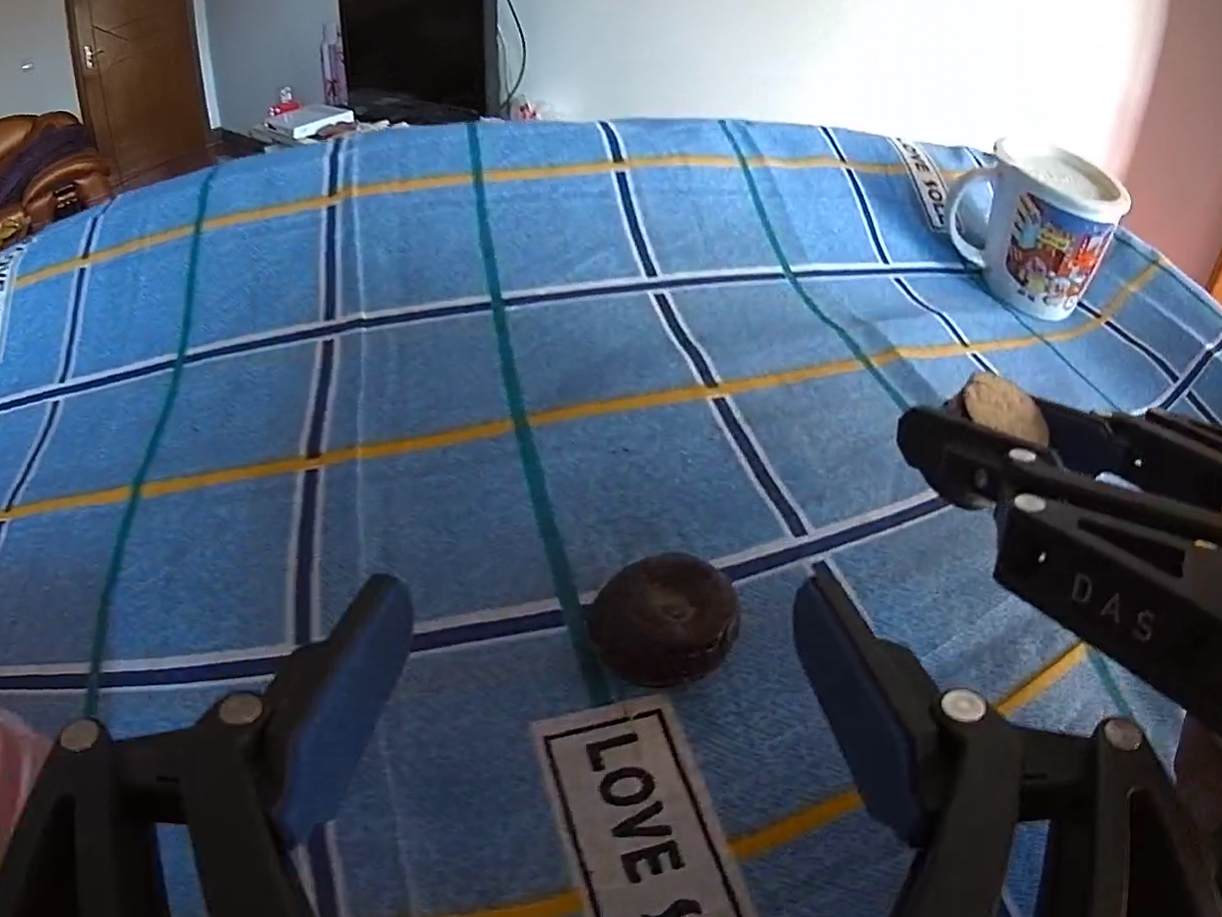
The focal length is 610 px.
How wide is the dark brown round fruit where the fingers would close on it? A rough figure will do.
0.04 m
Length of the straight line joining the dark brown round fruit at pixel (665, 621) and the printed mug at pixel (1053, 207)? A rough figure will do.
0.33 m
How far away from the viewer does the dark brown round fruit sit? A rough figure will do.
0.14 m
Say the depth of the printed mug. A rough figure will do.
0.27 m
